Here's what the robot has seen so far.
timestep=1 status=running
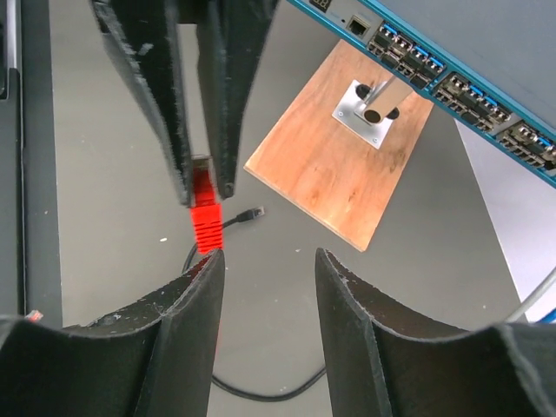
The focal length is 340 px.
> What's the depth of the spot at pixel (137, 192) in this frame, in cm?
about 44.7 cm
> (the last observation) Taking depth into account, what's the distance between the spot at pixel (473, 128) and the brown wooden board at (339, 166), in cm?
about 26.6 cm
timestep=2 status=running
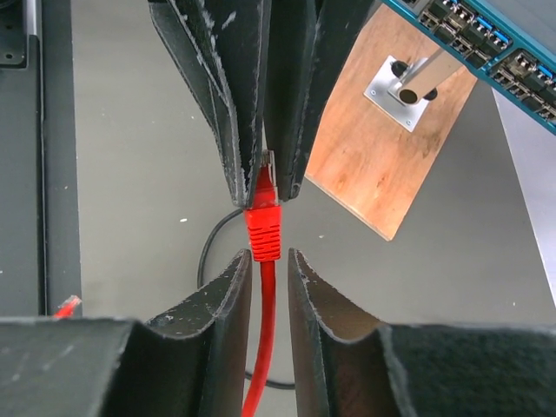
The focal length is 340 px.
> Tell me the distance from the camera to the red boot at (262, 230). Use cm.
about 13.0 cm
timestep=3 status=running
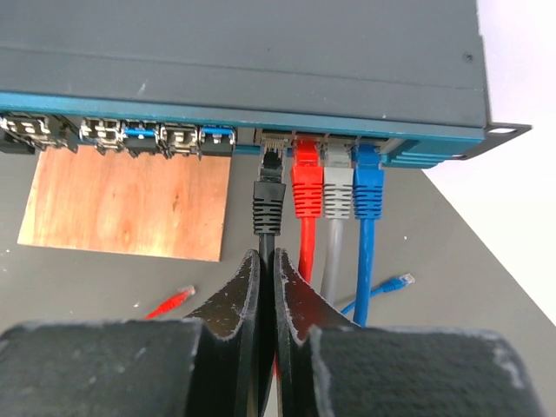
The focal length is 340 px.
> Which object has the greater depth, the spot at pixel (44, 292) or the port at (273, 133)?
the spot at pixel (44, 292)
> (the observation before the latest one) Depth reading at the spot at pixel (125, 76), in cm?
about 44.7 cm
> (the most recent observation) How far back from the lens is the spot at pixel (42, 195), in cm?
about 38.6 cm
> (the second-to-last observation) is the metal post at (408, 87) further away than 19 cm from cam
yes
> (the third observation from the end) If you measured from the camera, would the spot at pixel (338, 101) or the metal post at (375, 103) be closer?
the metal post at (375, 103)
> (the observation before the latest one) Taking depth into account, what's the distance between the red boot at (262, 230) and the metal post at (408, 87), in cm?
about 43.4 cm
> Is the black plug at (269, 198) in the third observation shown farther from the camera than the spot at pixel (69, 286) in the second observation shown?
no
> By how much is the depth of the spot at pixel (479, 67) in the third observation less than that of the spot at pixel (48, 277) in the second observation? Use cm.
23.5 cm
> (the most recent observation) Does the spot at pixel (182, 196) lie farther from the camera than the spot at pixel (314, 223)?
yes
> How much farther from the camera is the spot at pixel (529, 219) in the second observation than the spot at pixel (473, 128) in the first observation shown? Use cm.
29.9 cm
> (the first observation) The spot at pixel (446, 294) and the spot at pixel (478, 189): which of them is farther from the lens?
the spot at pixel (478, 189)
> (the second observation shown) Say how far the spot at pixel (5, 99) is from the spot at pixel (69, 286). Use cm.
about 23.3 cm
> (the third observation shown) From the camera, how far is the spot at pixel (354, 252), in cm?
about 43.7 cm
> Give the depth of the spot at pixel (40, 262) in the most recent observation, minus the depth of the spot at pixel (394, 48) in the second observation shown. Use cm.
-19.5 cm
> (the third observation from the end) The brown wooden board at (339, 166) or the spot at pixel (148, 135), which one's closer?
the spot at pixel (148, 135)
